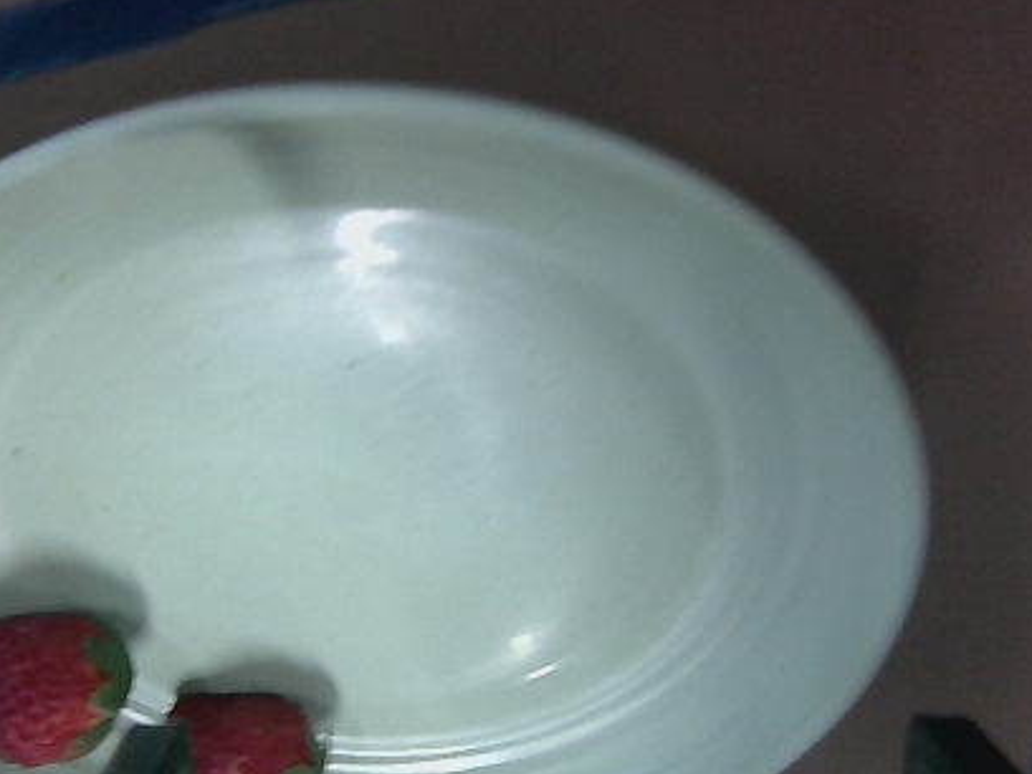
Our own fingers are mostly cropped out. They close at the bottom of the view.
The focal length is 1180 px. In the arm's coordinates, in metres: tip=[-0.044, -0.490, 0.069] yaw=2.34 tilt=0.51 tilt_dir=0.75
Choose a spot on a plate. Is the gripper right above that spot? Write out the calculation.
Plate: at (431, 418)
Where the gripper would land: (531, 434)
Error right in the picture ≈ -0.017 m
Error up in the picture ≈ 0.004 m
Picture right, in the arm's axes = (cos(yaw), sin(yaw)) = (cos(2.34), sin(2.34)) = (-0.696, 0.718)
Picture up, in the arm's axes = (-sin(yaw), cos(yaw)) = (-0.718, -0.696)
Move = error right × picture right + error up × picture up = -0.017 × (-0.696, 0.718) + 0.004 × (-0.718, -0.696) = (0.009, -0.015) m
Target = tip + move = (-0.044, -0.490) + (0.009, -0.015) = (-0.035, -0.505) m
Distance to move = √(0.009² + (-0.015)²) = 0.017 m
Lined up (within 0.02 m)? 0.017 < 0.02, so yes
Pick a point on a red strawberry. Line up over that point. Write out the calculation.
Red strawberry: at (39, 681)
Where the gripper would land: (531, 434)
Error right in the picture ≈ -0.094 m
Error up in the picture ≈ -0.045 m
Picture right, in the arm's axes = (cos(yaw), sin(yaw)) = (cos(2.34), sin(2.34)) = (-0.696, 0.718)
Picture up, in the arm's axes = (-sin(yaw), cos(yaw)) = (-0.718, -0.696)
Move = error right × picture right + error up × picture up = -0.094 × (-0.696, 0.718) + (-0.045) × (-0.718, -0.696) = (0.098, -0.036) m
Target = tip + move = (-0.044, -0.490) + (0.098, -0.036) = (0.054, -0.526) m
Distance to move = √(0.098² + (-0.036)²) = 0.104 m
Lined up before moving (within 0.02 m)? 0.104 ≥ 0.02, so no
